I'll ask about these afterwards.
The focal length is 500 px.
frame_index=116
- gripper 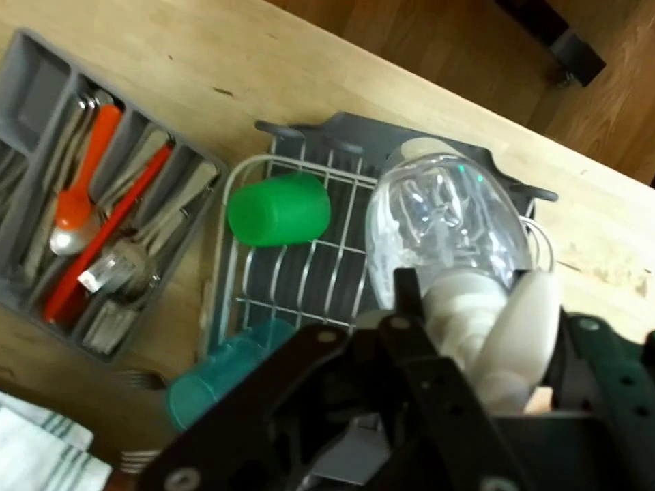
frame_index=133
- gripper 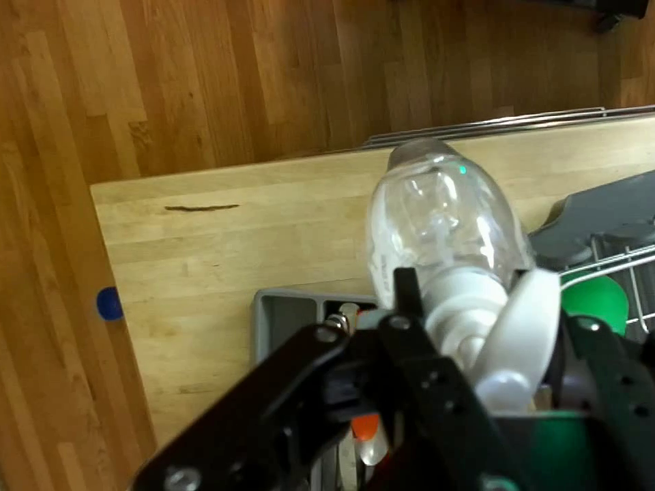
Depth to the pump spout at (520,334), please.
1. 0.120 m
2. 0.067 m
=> 1. 0.120 m
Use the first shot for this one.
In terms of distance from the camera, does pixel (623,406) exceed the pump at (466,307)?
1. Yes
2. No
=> 2. No
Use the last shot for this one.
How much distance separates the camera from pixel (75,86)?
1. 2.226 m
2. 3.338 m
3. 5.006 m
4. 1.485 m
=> 4. 1.485 m
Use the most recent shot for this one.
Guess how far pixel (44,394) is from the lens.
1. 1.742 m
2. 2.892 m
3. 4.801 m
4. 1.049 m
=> 1. 1.742 m
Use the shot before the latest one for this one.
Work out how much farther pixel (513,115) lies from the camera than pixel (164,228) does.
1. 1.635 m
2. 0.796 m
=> 2. 0.796 m
